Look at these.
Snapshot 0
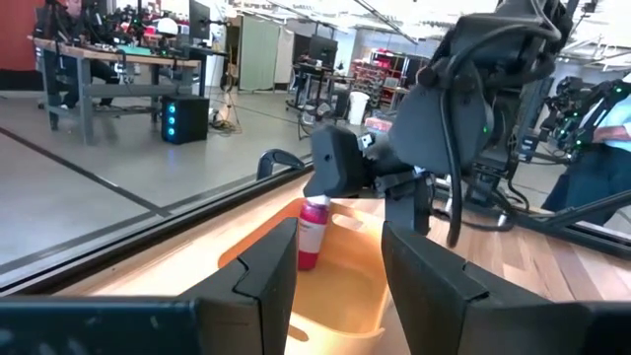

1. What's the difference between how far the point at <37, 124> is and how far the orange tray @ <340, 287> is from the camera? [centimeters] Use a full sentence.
The front-to-back separation from the orange tray @ <340, 287> back to the point at <37, 124> is 294 centimeters.
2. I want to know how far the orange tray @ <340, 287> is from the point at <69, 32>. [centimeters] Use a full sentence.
Between the orange tray @ <340, 287> and the point at <69, 32>, the distance is 374 centimeters.
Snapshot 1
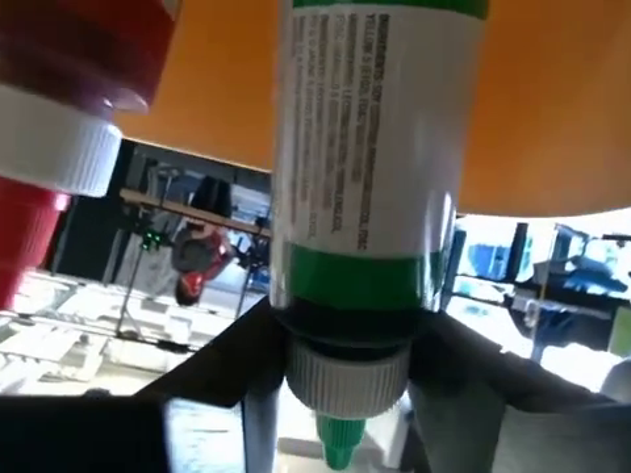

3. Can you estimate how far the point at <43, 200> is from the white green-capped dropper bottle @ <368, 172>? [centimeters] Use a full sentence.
A straight line from the white green-capped dropper bottle @ <368, 172> to the point at <43, 200> would be 5 centimeters long.
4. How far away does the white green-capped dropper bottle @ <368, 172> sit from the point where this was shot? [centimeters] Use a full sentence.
From the viewpoint of this photo, the white green-capped dropper bottle @ <368, 172> is 7 centimeters away.
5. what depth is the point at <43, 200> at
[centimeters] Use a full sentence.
The distance from the camera to the point at <43, 200> is 7 centimeters.
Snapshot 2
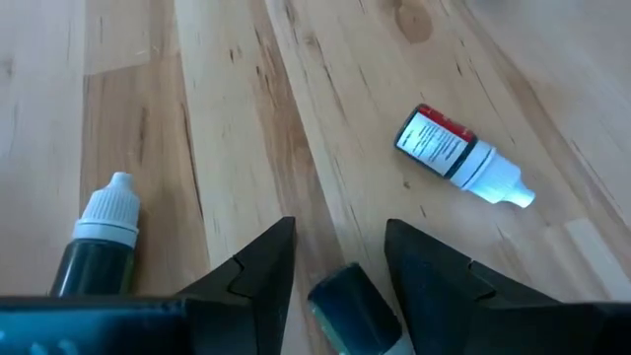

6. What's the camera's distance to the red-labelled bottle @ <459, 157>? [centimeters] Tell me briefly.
The scene depth at the red-labelled bottle @ <459, 157> is 10 centimeters.
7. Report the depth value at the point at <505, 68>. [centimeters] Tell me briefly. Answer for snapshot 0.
The point at <505, 68> sits 25 centimeters from the camera.
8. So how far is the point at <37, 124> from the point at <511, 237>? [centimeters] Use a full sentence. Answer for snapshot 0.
In the real scene, the point at <37, 124> and the point at <511, 237> are separated by 436 centimeters, point to point.
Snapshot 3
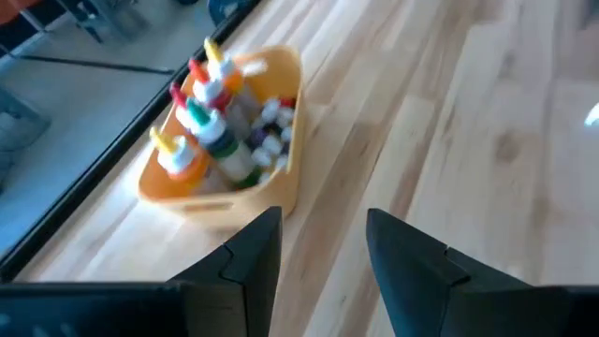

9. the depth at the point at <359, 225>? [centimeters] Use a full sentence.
The estimated depth of the point at <359, 225> from the camera is 28 centimeters.
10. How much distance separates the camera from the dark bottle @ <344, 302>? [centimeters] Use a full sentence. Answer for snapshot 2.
The dark bottle @ <344, 302> has a depth from the camera of 9 centimeters.
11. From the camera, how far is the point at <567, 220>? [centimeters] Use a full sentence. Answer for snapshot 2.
The camera's distance to the point at <567, 220> comes out to 10 centimeters.
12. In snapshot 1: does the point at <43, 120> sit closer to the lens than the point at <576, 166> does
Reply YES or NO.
YES
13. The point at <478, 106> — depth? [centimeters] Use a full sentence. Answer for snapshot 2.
Looking through the camera, the point at <478, 106> is about 12 centimeters away.
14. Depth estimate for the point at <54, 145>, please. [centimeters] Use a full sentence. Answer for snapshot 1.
The range from the camera to the point at <54, 145> is 6 centimeters.
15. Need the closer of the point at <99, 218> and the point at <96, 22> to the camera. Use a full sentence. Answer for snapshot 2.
In the depth comparison of the point at <99, 218> and the point at <96, 22>, the closer one is the point at <99, 218>.
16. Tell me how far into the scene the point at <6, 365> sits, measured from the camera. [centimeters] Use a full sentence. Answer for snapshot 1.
Measured from the camera, the point at <6, 365> is 265 centimeters away.
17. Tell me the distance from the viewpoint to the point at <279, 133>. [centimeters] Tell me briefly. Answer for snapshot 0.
The scene depth at the point at <279, 133> is 439 centimeters.
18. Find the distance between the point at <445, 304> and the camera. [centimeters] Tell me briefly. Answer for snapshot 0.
The scene depth at the point at <445, 304> is 7 centimeters.
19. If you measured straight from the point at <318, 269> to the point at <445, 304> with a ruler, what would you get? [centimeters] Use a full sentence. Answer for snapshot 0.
The segment joining the point at <318, 269> and the point at <445, 304> has a length of 35 centimeters.
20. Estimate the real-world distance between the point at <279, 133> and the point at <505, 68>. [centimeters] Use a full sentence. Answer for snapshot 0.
Between the point at <279, 133> and the point at <505, 68>, the distance is 424 centimeters.
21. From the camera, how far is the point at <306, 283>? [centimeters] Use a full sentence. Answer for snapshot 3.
From the lens, the point at <306, 283> is about 27 centimeters away.
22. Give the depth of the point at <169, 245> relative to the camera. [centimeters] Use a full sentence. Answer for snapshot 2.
The point at <169, 245> lies at roughly 11 centimeters from the camera.
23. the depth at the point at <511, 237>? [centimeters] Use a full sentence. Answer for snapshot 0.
The camera is separated from the point at <511, 237> by 61 centimeters.
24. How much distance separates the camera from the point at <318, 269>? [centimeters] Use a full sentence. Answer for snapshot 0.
The estimated depth of the point at <318, 269> from the camera is 41 centimeters.
